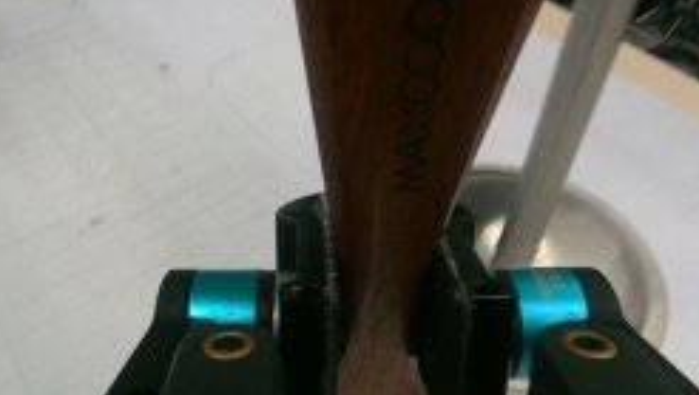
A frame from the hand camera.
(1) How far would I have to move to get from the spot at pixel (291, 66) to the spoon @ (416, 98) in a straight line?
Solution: A straight line from the spot at pixel (291, 66) to the spoon @ (416, 98) would be 37.9 cm long.
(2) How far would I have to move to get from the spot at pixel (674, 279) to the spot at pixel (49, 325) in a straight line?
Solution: A straight line from the spot at pixel (674, 279) to the spot at pixel (49, 325) would be 30.7 cm long.
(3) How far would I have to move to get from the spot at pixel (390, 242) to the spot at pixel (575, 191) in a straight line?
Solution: A straight line from the spot at pixel (390, 242) to the spot at pixel (575, 191) would be 29.5 cm long.
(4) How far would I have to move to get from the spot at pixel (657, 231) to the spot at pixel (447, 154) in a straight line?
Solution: A straight line from the spot at pixel (657, 231) to the spot at pixel (447, 154) would be 30.8 cm long.
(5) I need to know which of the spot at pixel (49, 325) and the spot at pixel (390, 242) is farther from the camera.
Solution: In terms of distance to the camera, between the spot at pixel (49, 325) and the spot at pixel (390, 242) the larger belongs to the spot at pixel (49, 325).
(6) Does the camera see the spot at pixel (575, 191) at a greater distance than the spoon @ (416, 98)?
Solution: yes
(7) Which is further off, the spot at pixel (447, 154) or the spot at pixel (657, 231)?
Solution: When the spot at pixel (447, 154) and the spot at pixel (657, 231) are compared by camera distance, the farther is the spot at pixel (657, 231).
